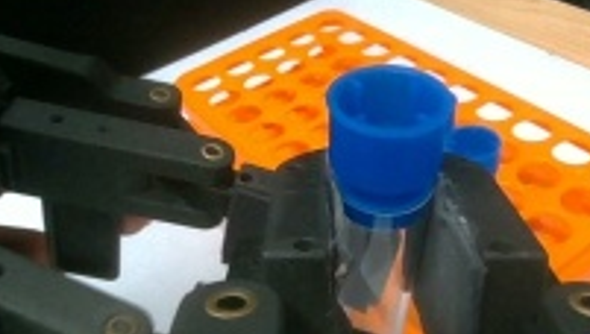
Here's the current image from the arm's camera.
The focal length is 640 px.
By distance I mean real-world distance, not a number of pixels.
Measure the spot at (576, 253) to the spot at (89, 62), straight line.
A straight line from the spot at (576, 253) to the spot at (89, 62) would be 180 mm long.

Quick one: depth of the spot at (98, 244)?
The spot at (98, 244) lies at roughly 168 mm from the camera.

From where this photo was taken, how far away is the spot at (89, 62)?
From where the picture was taken, the spot at (89, 62) is about 158 mm away.

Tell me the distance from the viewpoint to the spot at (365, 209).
The depth of the spot at (365, 209) is 74 mm.

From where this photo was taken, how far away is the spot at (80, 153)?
The estimated depth of the spot at (80, 153) from the camera is 139 mm.

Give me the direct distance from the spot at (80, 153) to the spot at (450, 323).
A string stretched from the spot at (80, 153) to the spot at (450, 323) would measure 92 mm.

